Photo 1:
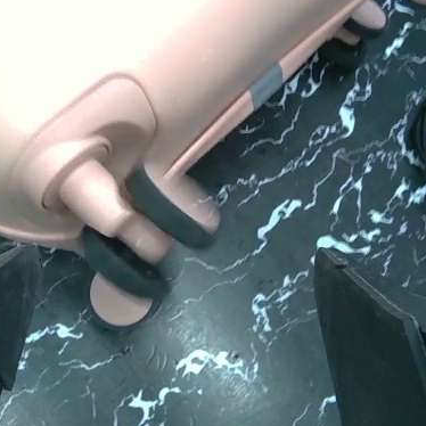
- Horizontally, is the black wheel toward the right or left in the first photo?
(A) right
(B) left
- B
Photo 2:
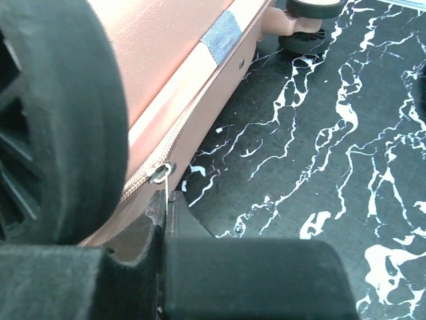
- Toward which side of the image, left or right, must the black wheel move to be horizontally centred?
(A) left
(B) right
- A
